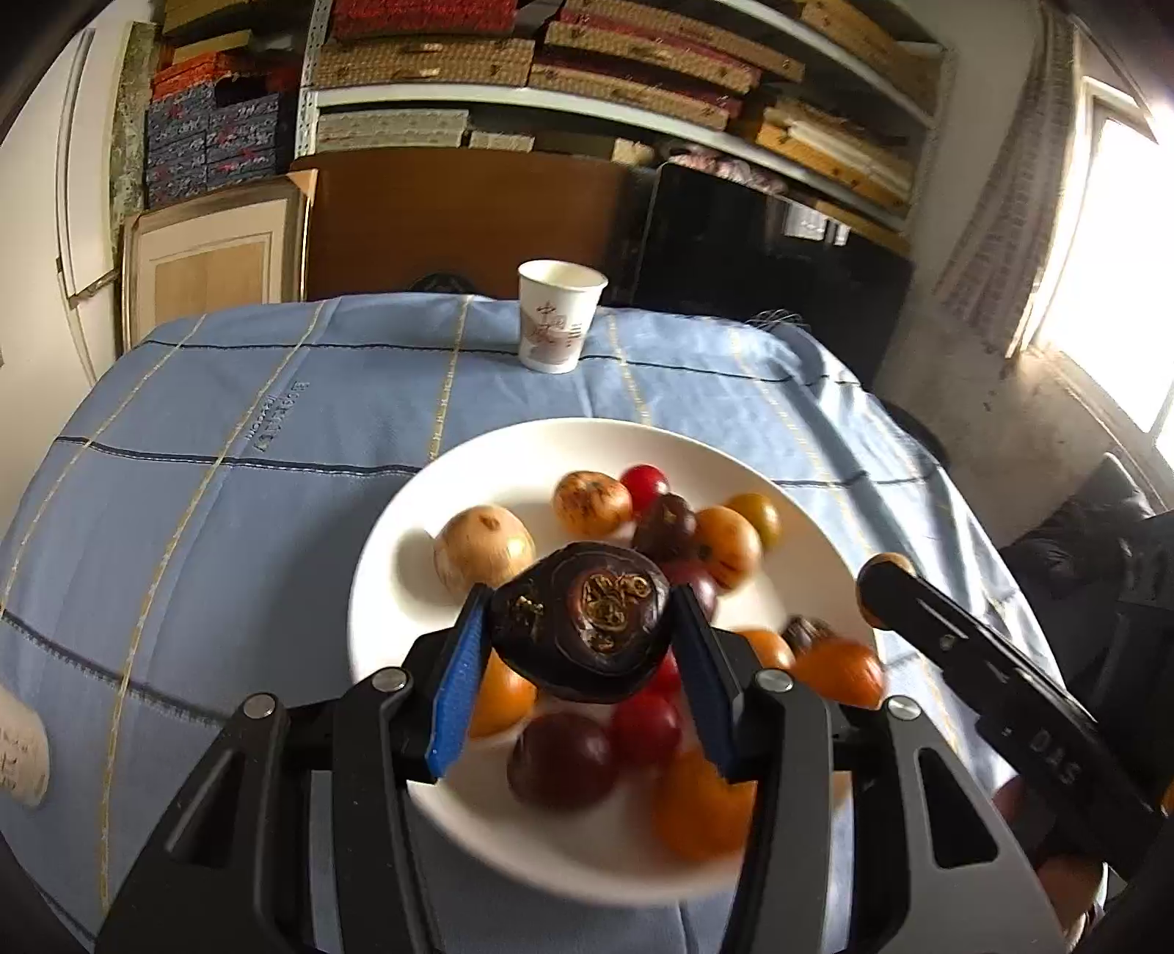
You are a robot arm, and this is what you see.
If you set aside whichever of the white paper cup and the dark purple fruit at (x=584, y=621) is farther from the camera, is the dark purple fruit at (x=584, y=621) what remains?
yes

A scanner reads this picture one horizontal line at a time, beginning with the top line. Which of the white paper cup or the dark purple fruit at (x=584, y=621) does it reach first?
the white paper cup

